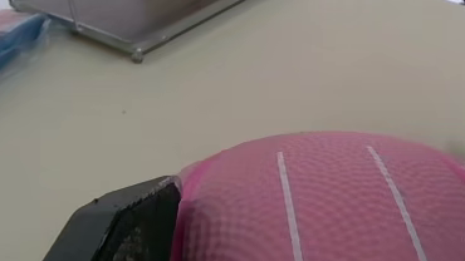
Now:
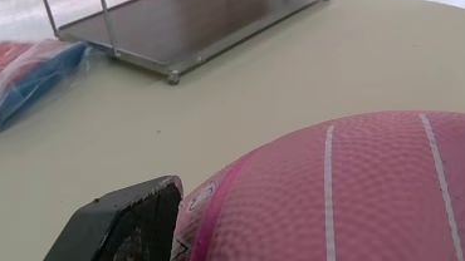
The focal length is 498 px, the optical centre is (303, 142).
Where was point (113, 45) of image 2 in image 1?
[74, 19]
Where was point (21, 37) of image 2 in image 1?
out of view
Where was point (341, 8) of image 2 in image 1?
out of view
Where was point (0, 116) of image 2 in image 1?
out of view
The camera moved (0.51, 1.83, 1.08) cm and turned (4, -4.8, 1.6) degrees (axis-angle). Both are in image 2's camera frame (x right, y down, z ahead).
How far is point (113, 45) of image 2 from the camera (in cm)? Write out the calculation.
Match in image 1: (74, 19)
Lens distortion: small
With the camera's turn undone = (74, 19) rotated by (-4, 4.8, -1.6) degrees = (123, 64)
Parallax in y = 64 - 45 = 19 px
Pixels from centre = 64 - 142 = -78 px
Depth = (focal length * move down - pixels from centre * move ahead) / parallax = (498 * 1.83 - (-78) * 1.08) / 19 = (911.34 - (-84.24)) / 19 = 995.58 / 19 = 52.4 cm
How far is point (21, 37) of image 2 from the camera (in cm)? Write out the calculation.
Match in image 1: out of view, so can't triangulate
Estimated depth: about 67.3 cm
